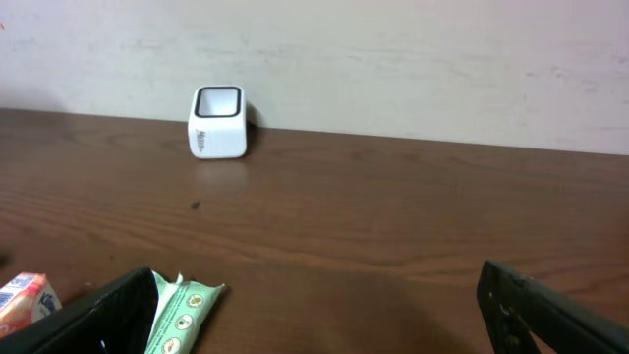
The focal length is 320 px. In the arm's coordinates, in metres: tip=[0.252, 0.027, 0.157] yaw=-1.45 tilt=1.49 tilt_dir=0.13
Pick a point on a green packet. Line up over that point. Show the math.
Green packet: at (187, 298)
Spot straight below the gripper: below the image
Offset right in the image: about -0.100 m
Offset up in the image: about 0.108 m
Image right, in the arm's axes = (cos(yaw), sin(yaw)) = (cos(-1.45), sin(-1.45)) = (0.121, -0.993)
Image up, in the arm's axes = (-sin(yaw), cos(yaw)) = (0.993, 0.121)
Move = offset right * image right + offset up * image up = -0.100 * (0.121, -0.993) + 0.108 * (0.993, 0.121) = (0.095, 0.112) m
Target = tip + move = (0.252, 0.027) + (0.095, 0.112) = (0.347, 0.139) m
Length of the move = sqrt(0.095^2 + 0.112^2) = 0.147 m
Lined up before the move (within 0.02 m)? 0.147 >= 0.02, so no
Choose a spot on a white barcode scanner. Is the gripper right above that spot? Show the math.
White barcode scanner: at (217, 121)
Spot straight below the gripper: below the image
Offset right in the image: about -0.148 m
Offset up in the image: about 0.399 m
Image right, in the arm's axes = (cos(yaw), sin(yaw)) = (cos(-1.45), sin(-1.45)) = (0.121, -0.993)
Image up, in the arm's axes = (-sin(yaw), cos(yaw)) = (0.993, 0.121)
Move = offset right * image right + offset up * image up = -0.148 * (0.121, -0.993) + 0.399 * (0.993, 0.121) = (0.378, 0.195) m
Target = tip + move = (0.252, 0.027) + (0.378, 0.195) = (0.630, 0.222) m
Length of the move = sqrt(0.378^2 + 0.195^2) = 0.425 m
Lined up (within 0.02 m)? 0.425 >= 0.02, so no
